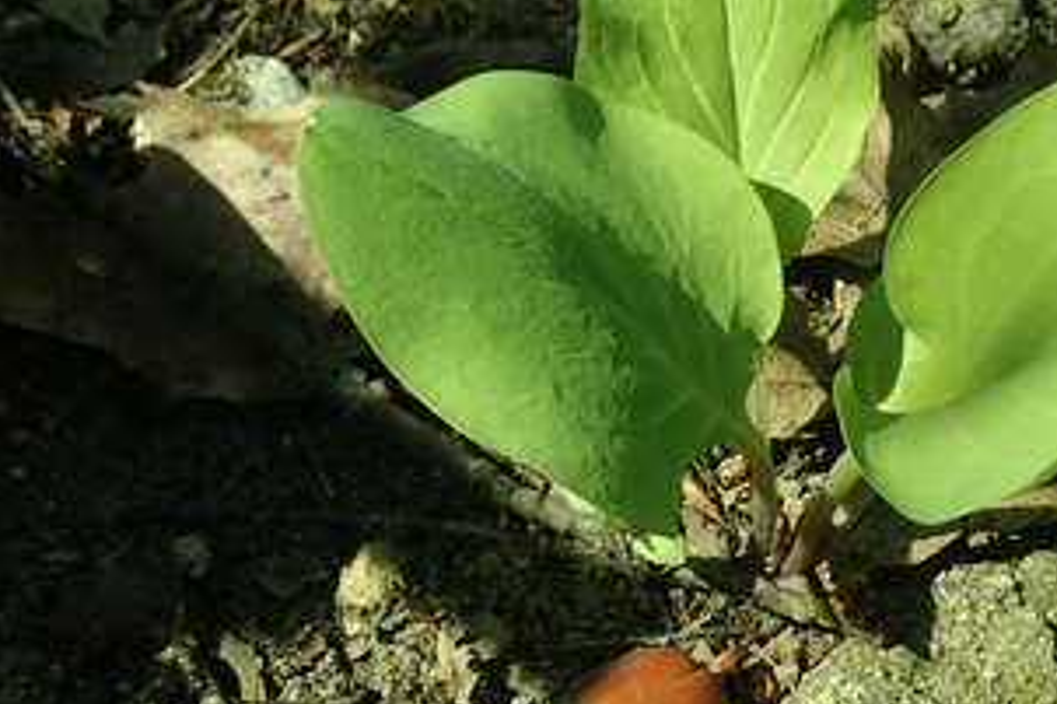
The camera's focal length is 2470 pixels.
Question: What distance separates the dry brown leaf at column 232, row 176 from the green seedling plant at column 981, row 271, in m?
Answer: 0.124m

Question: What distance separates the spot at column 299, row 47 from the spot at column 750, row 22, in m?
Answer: 0.100m

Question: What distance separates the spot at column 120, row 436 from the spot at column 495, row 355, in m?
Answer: 0.095m

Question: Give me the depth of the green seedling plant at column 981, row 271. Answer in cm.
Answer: 28.9cm

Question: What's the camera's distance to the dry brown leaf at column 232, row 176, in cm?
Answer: 35.6cm

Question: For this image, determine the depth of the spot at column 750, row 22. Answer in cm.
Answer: 31.9cm

